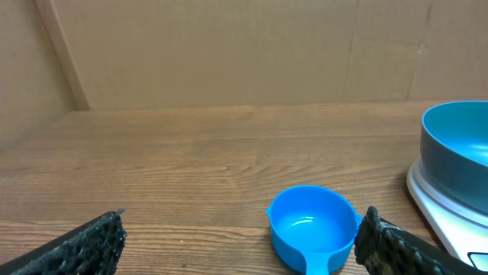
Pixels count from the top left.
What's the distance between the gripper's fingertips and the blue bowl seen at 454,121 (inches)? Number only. 14.2
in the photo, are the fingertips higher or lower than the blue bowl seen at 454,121 lower
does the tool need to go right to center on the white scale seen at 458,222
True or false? true
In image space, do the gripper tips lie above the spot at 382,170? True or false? false
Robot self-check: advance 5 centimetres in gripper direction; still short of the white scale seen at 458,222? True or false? true
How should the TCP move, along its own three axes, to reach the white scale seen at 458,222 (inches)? 8.8 to the right, 4.7 down, 4.8 forward
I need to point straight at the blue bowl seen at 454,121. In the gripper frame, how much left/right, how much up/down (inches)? 10.8 to the right, 1.9 down
